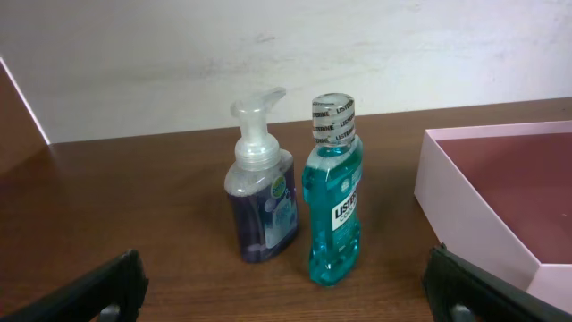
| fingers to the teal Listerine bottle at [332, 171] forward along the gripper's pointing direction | 12 cm |
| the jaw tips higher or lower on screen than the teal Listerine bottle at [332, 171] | lower |
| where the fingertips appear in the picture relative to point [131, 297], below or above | above |
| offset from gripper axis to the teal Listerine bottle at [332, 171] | right: 3 cm and down: 3 cm |
